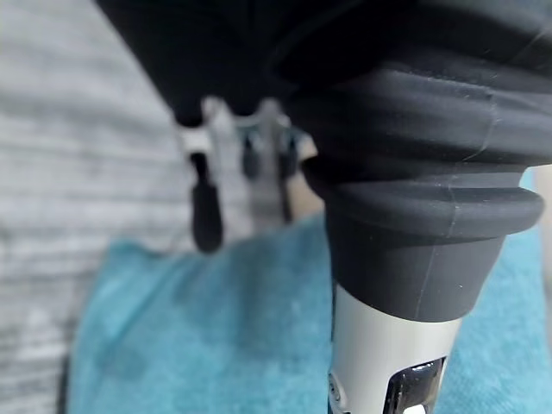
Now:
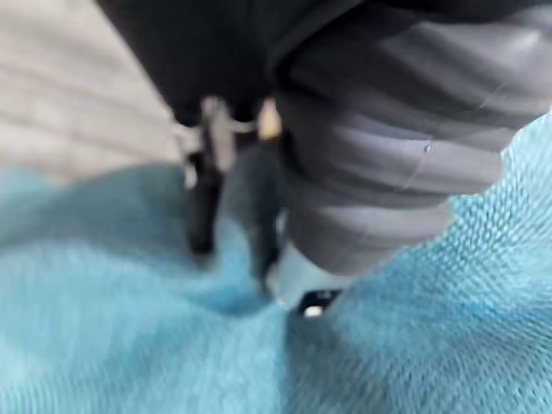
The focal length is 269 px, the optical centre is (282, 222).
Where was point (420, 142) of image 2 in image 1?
moved
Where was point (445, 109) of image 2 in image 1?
on the gripper
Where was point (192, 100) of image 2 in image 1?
on the gripper
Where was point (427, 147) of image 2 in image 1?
moved
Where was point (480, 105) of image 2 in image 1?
on the gripper
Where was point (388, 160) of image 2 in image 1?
moved
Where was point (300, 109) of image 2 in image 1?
on the gripper
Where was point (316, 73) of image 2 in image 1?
on the gripper
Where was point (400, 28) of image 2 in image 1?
on the gripper
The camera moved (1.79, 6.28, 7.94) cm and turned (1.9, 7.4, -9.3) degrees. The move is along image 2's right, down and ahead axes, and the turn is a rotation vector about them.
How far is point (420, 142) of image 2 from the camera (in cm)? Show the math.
In image 1: it moved, so can't triangulate
Depth by eye ≈ 6.4 cm
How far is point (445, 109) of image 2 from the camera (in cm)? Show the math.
In image 1: it moves with the camera, so can't triangulate
Depth by eye ≈ 5.8 cm
